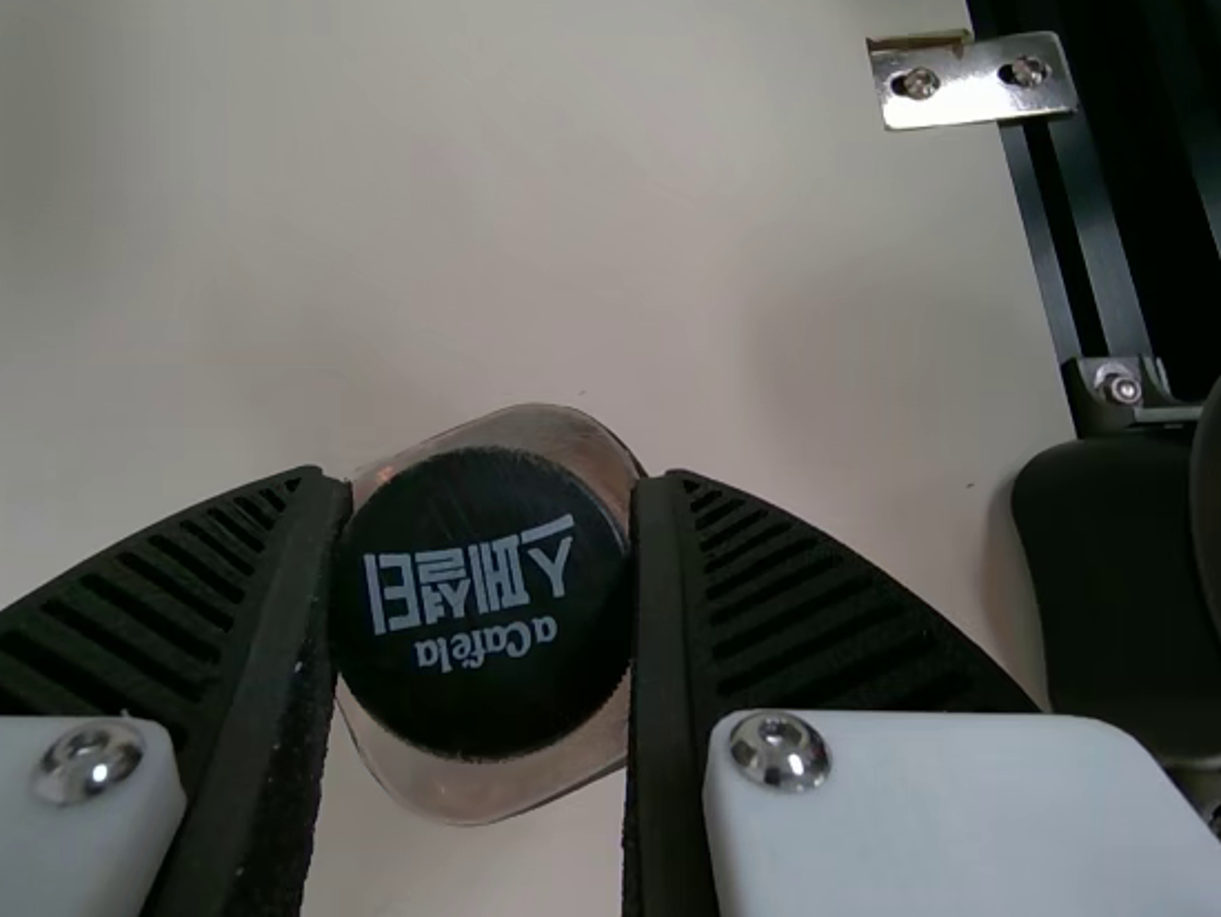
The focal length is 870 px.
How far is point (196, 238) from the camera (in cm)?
30.3
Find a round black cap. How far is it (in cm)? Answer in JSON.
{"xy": [480, 602], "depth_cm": 10.6}
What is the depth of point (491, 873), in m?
0.249
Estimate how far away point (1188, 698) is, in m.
0.212
